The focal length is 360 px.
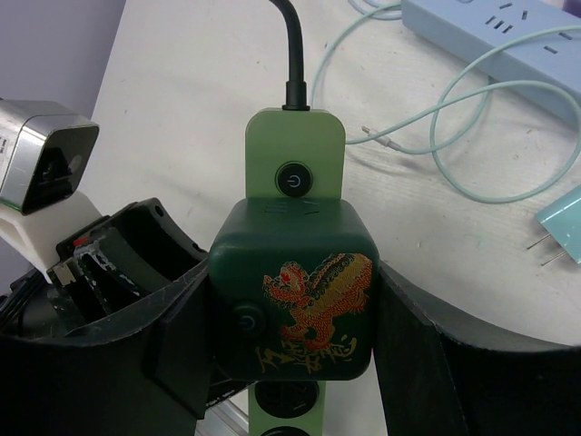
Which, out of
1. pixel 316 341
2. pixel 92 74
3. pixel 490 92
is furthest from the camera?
pixel 92 74

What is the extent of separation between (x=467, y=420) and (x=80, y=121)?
7.29 inches

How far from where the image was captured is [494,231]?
24.5cm

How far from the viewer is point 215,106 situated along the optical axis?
1.288 ft

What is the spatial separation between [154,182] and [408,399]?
0.410 metres

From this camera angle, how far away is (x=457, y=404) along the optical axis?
64 mm

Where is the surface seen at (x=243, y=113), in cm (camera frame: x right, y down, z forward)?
(-5.6, -11.5, 37.1)

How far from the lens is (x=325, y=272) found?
115mm

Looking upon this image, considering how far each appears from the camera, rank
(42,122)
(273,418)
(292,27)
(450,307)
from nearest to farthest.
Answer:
1. (450,307)
2. (42,122)
3. (292,27)
4. (273,418)

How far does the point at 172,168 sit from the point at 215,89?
0.105 meters

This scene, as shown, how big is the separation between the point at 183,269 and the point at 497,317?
208mm

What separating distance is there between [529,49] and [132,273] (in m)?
0.251

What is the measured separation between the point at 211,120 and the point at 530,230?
12.53 inches

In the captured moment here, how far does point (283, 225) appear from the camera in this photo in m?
0.127

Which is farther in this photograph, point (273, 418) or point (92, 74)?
point (92, 74)

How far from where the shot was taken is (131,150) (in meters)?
0.465

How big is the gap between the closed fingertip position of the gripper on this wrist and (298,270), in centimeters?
3.5

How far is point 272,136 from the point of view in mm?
159

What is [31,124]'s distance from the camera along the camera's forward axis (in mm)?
140

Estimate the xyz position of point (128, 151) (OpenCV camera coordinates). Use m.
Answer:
(-0.224, -0.096, 0.469)

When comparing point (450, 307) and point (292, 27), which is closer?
point (450, 307)

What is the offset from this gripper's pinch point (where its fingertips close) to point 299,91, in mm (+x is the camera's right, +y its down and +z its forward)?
(2, -78, 13)

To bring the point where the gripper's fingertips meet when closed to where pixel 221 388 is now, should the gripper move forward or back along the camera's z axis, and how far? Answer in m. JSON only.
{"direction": "forward", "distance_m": 0.031}

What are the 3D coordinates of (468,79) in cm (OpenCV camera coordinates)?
(12.7, -10.7, 26.1)

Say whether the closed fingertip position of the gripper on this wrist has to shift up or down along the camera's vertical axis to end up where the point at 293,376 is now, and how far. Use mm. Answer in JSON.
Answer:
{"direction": "down", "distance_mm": 36}

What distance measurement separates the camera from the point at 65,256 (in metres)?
0.161

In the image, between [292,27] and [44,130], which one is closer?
[44,130]
